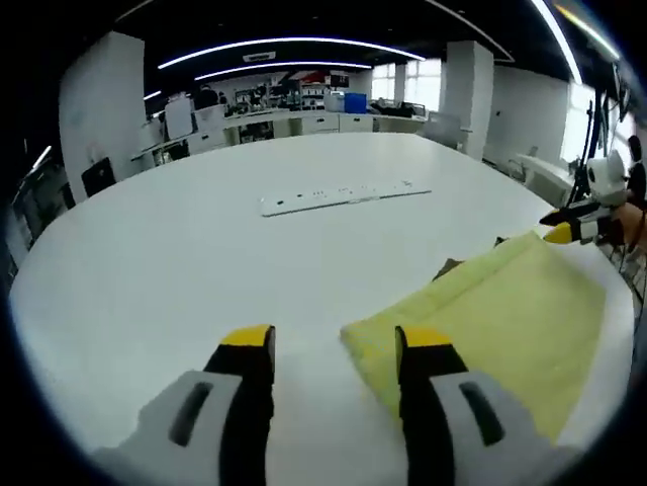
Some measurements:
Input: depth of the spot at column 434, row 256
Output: about 21.7 centimeters
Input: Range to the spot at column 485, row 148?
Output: about 373.2 centimeters
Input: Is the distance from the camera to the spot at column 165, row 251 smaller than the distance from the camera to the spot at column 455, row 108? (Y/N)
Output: Y
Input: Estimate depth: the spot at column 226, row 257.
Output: about 21.3 centimeters
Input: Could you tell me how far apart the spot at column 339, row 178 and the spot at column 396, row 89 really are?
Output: about 653.3 centimeters
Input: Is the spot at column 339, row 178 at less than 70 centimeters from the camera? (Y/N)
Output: Y
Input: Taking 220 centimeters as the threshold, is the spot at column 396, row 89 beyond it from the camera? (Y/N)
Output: Y
